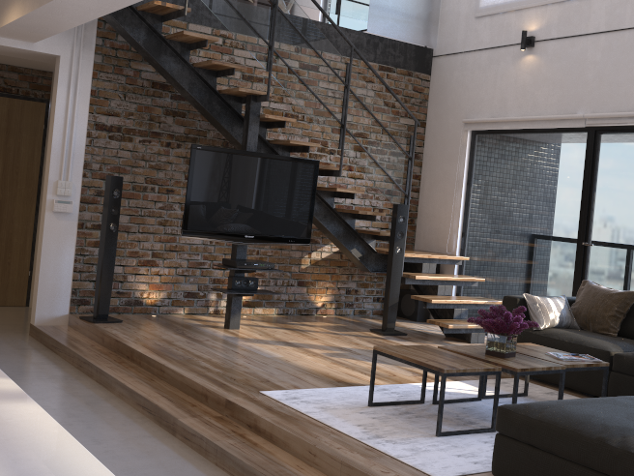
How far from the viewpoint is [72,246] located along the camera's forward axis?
293 inches

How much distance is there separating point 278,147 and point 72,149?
177 centimetres

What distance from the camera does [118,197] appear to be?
7199 millimetres

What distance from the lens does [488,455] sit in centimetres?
415

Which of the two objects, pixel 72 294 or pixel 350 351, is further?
pixel 72 294

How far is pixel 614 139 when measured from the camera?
7.26 meters

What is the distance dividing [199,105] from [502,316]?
3568 millimetres

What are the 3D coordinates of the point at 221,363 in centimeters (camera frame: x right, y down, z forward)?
(-64, 85, 589)

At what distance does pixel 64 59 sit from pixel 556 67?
14.3ft

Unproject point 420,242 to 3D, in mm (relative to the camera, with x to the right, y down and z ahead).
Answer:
(1133, 47, 9298)

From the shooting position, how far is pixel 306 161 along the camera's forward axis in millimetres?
7447

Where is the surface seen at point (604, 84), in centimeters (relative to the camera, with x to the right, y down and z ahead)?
(250, -133, 727)

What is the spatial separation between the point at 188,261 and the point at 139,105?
4.86ft

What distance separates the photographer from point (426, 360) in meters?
4.61

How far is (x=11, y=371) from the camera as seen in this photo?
604 centimetres

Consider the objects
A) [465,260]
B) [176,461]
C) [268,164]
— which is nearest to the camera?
[176,461]

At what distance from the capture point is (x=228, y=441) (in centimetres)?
441

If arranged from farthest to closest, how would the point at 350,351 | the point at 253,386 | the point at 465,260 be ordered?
the point at 465,260 > the point at 350,351 > the point at 253,386

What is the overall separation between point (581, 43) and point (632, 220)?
169 cm

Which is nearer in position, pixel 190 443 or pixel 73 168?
pixel 190 443

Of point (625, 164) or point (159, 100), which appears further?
point (159, 100)

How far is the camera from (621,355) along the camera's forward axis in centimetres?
554

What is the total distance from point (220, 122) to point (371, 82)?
6.74 feet
